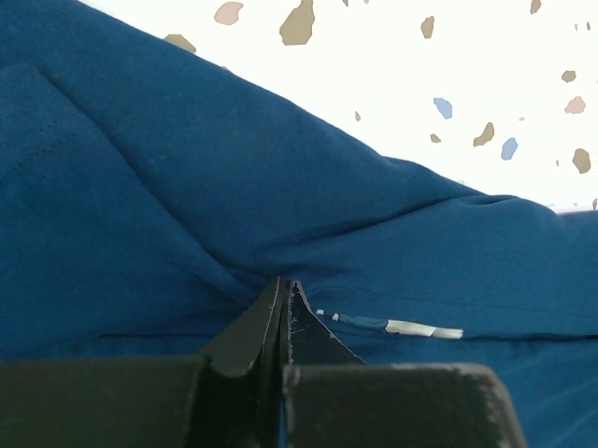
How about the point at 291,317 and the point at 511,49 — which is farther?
the point at 511,49

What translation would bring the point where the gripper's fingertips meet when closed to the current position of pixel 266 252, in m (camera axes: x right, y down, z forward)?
(-0.008, -0.013, 0.011)

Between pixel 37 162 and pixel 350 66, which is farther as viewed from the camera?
pixel 350 66

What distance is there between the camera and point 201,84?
5.46 inches

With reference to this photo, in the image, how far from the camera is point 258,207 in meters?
0.151

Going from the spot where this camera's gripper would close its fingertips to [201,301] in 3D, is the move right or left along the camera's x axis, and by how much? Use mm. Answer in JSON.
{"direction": "left", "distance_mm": 36}

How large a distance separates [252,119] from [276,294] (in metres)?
0.071

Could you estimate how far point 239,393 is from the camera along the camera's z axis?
44 mm

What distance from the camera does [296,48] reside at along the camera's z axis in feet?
0.549

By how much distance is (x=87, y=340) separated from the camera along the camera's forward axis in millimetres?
143

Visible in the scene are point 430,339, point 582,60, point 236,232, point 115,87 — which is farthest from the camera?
point 582,60

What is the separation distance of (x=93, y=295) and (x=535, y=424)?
293mm

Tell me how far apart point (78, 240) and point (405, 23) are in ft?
0.599

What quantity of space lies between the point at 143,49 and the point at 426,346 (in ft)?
0.652

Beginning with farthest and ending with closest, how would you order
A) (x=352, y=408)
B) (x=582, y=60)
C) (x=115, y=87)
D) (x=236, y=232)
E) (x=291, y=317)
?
(x=582, y=60), (x=236, y=232), (x=115, y=87), (x=291, y=317), (x=352, y=408)

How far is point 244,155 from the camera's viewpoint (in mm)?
144

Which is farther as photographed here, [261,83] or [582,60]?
[582,60]

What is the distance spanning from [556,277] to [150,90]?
0.245m

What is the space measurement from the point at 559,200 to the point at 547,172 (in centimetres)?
2.4

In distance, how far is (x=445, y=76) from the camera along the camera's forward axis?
0.655 feet

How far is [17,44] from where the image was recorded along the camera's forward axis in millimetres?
118

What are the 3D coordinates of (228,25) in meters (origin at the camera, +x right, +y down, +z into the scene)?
(-0.033, -0.087, 0.155)

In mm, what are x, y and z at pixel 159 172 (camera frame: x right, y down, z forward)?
(-55, -21, 137)

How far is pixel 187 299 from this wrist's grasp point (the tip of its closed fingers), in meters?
0.041

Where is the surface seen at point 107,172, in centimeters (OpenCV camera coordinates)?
(-7.0, -1.9, 12.8)

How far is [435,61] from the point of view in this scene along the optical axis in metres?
0.196

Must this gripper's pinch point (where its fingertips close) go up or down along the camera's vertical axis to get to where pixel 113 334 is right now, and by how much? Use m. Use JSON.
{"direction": "down", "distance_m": 0.019}
